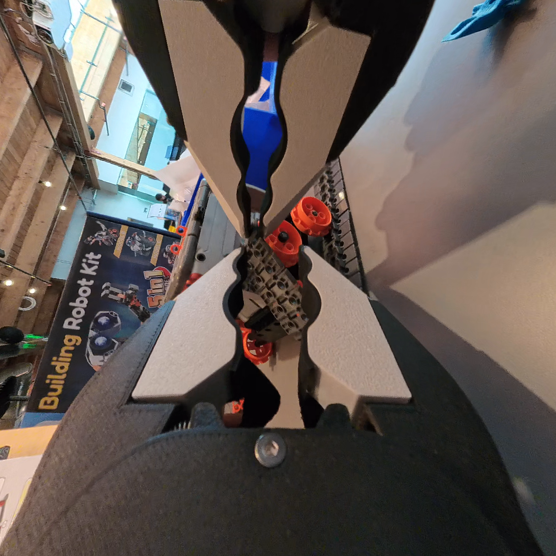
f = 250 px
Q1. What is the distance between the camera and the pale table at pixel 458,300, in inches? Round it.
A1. 5

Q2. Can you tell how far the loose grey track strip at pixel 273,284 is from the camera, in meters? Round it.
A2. 0.16

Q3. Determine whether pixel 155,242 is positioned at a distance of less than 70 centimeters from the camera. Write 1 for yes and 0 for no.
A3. 1

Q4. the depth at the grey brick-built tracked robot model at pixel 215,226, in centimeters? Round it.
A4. 18

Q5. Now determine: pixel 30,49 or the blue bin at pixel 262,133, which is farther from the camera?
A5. pixel 30,49

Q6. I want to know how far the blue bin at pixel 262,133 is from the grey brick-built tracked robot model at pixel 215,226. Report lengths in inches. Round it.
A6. 8

